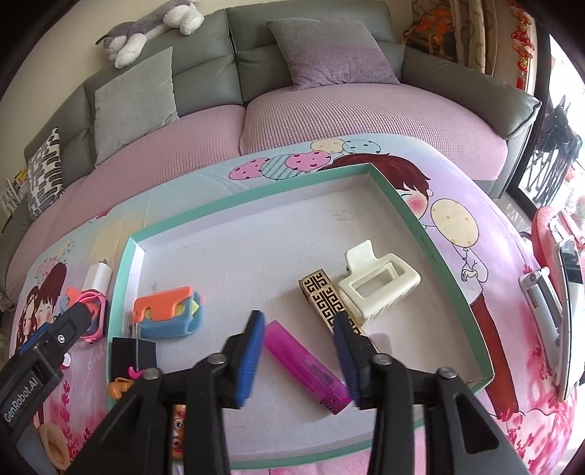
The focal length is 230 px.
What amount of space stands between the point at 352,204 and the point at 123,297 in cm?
26.3

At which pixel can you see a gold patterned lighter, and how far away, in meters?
[321,296], 0.158 meters

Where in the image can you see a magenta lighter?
(303, 365)

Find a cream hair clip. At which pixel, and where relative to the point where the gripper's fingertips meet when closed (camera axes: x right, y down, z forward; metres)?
(376, 284), offset (0.055, -0.018, 0.020)

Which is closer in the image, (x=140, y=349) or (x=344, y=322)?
(x=344, y=322)

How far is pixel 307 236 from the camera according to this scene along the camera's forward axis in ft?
0.690

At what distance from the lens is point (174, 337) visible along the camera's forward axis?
17.0 centimetres

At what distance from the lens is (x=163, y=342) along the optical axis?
168mm

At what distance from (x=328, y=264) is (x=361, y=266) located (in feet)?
0.123

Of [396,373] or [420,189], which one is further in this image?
[420,189]

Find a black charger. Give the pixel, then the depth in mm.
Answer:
(133,356), 130 mm

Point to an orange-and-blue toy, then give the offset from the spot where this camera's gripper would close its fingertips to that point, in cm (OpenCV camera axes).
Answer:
[166,310], offset (-10.9, 0.7, 3.3)

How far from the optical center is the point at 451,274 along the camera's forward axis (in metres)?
0.138

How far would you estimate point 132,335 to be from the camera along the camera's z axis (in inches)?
5.89

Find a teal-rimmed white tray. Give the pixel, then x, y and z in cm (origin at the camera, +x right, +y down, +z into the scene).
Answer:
[256, 250], at (-3.8, -0.8, 21.0)

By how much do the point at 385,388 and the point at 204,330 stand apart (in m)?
0.154

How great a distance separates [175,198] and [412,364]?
1.144 feet

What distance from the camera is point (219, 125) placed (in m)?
0.507

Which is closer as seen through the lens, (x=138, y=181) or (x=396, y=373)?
(x=396, y=373)

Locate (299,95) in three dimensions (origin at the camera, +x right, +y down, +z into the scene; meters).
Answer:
(0.008, -0.476, 0.530)

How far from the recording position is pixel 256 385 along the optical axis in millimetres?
143

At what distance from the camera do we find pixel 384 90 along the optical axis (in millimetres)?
516

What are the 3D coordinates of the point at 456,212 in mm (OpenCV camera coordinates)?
(176, -51, 198)
